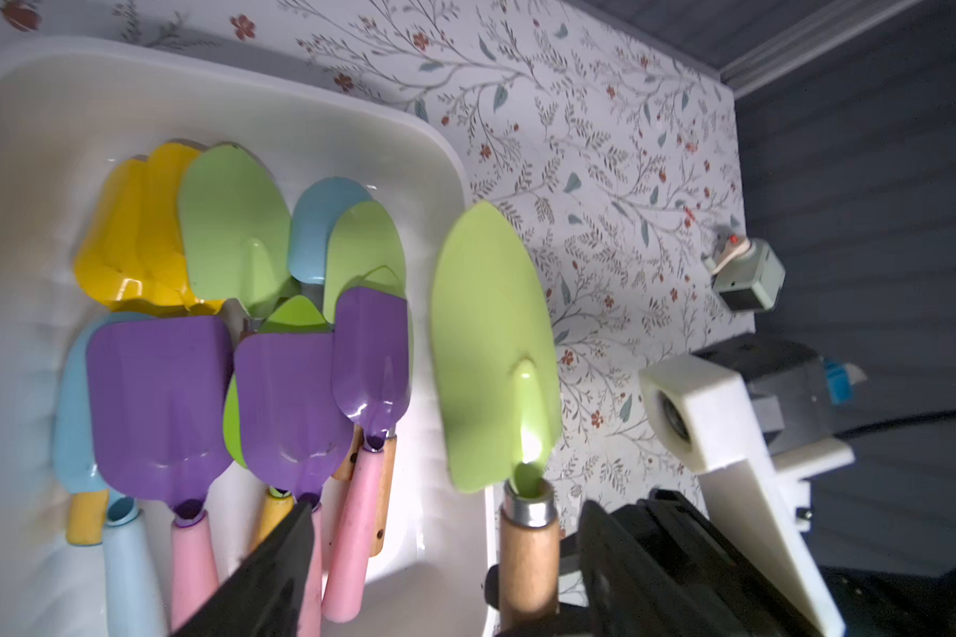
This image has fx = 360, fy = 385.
> how far the pink handle @ x=193, y=569 from gripper fingers
Use cm. Roughly is fine. Number only.
18
> How far forward along the approach axis does the purple shovel @ x=158, y=365 sit relative to the gripper's fingertips in cm? Roughly is fine. Number only.
9
> Say whether the arm needs to shift left or right to align with the purple shovel @ x=158, y=365.
left
